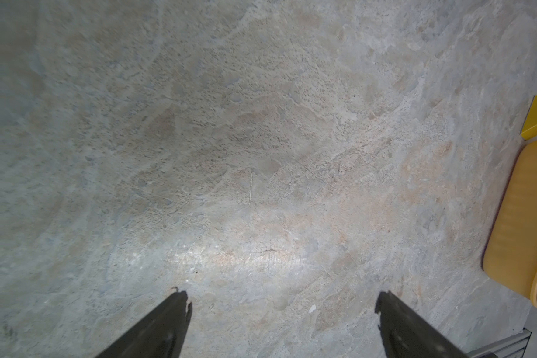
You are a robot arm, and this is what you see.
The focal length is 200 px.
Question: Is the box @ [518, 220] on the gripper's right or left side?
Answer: right

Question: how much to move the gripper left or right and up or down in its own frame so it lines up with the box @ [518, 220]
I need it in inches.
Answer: 13.9 inches to the right and 3.8 inches down

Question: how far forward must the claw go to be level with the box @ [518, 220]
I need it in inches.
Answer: 7.4 inches

